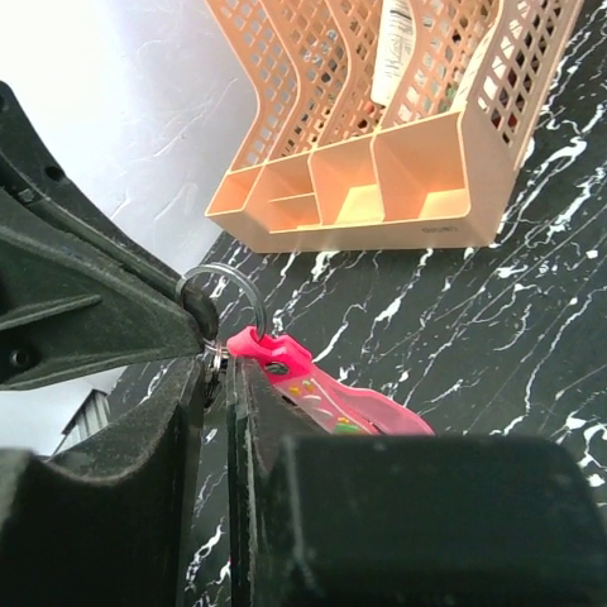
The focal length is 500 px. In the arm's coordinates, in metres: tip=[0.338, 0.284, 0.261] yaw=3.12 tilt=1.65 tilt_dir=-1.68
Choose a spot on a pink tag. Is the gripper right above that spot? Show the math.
Pink tag: at (344, 410)
Going straight down, the gripper lands at: (538, 559)
Error right in the image ≈ 0.014 m (as if seen from straight overhead; perspective puts the point's pixel left of the landing spot)
Error up in the image ≈ -0.003 m
Image right, in the arm's axes = (cos(yaw), sin(yaw)) = (cos(3.12), sin(3.12)) = (-1.000, 0.022)
Image up, in the arm's axes = (-sin(yaw), cos(yaw)) = (-0.022, -1.000)
Move = error right × image right + error up × image up = 0.014 × (-1.000, 0.022) + (-0.003) × (-0.022, -1.000) = (-0.014, 0.003) m
New position = tip + move = (0.338, 0.284) + (-0.014, 0.003) = (0.324, 0.287) m
Distance to move = √((-0.014)² + 0.003²) = 0.014 m
Lined up (within 0.02 m)? 0.014 < 0.02, so yes
